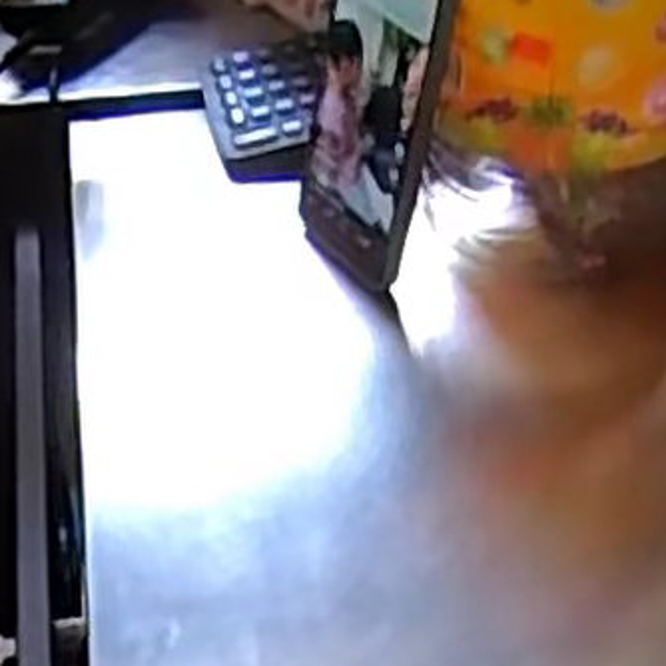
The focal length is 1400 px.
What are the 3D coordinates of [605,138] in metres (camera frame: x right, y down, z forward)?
(0.120, -0.086, 0.606)

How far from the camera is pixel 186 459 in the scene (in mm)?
1039

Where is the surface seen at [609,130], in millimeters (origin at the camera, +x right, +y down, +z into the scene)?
(121, -89, 603)

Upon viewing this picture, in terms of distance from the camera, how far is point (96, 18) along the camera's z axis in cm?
82.4

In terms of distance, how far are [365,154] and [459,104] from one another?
48 millimetres

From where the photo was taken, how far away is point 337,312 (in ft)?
3.13

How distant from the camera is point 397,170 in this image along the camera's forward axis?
0.62 metres

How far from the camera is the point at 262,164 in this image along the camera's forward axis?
0.74 meters

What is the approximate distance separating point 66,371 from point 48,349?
0.02 meters

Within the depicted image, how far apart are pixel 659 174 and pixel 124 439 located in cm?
48.4

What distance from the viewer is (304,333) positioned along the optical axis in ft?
3.21

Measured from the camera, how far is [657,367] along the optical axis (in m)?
0.80

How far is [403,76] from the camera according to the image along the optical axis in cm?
60.8

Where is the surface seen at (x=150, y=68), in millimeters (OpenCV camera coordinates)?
(-103, -150, 796)

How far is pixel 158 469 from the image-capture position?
104.6 cm

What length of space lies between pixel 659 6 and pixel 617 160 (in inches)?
3.07
